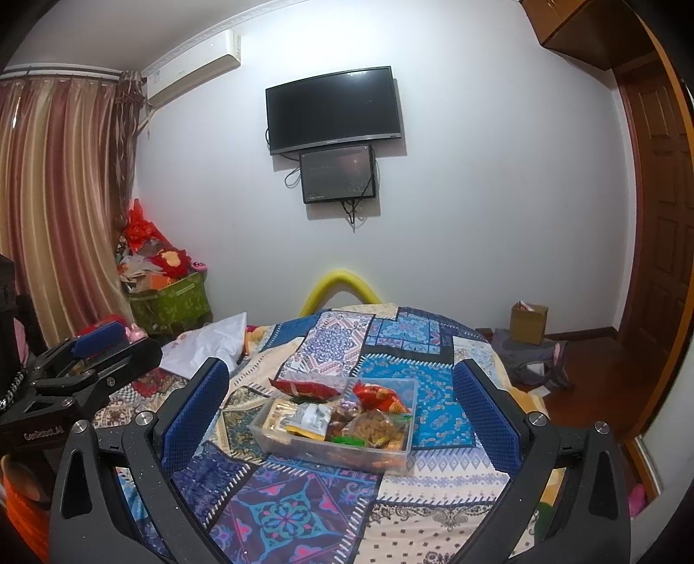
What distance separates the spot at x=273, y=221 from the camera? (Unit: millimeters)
1548

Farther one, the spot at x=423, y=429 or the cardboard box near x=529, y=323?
cardboard box near x=529, y=323

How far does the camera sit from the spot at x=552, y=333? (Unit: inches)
54.6

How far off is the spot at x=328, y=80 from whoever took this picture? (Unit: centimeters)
113.3

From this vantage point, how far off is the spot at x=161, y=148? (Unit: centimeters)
153.1

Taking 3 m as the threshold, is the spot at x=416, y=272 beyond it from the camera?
No

